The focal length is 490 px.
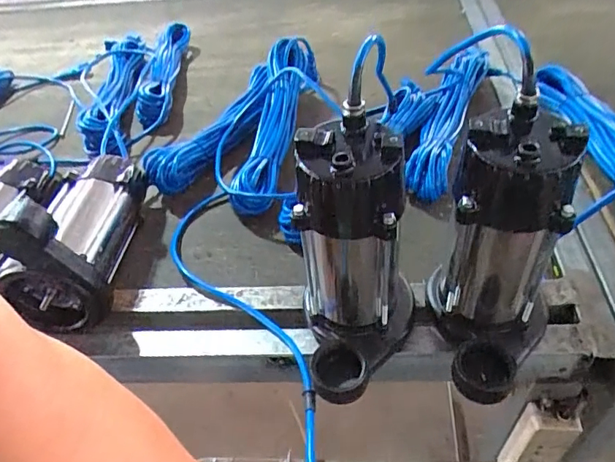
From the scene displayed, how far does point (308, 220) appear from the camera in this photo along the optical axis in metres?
0.412

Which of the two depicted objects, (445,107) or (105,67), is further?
(105,67)

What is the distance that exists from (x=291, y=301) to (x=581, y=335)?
314 mm

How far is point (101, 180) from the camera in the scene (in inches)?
25.56

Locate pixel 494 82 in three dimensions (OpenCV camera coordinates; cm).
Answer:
(33.3, -26.5, 87.4)

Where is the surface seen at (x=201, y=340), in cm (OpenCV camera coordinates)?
(-12.1, 12.5, 55.9)

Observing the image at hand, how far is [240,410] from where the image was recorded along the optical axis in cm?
137.8

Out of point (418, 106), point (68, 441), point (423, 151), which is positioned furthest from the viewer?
point (418, 106)

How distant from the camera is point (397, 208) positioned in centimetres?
38.8

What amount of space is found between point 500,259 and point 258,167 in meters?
0.367

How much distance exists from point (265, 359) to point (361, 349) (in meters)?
0.111

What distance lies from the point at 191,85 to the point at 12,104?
1.205 feet

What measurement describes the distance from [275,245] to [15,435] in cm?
44.5

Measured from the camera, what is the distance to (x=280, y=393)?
133.3 centimetres

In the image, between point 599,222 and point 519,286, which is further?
point 599,222

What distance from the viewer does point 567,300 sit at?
21.54 inches

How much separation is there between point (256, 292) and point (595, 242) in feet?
1.303

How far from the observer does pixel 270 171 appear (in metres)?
0.695

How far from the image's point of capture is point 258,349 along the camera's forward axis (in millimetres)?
543

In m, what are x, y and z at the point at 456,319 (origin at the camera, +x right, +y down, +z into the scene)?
(0.153, 0.091, 0.504)

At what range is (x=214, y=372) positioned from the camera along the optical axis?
0.562 metres

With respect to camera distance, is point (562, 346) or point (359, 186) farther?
point (562, 346)

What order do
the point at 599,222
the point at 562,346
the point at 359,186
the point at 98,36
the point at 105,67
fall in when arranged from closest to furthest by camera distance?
the point at 359,186 < the point at 562,346 < the point at 599,222 < the point at 105,67 < the point at 98,36
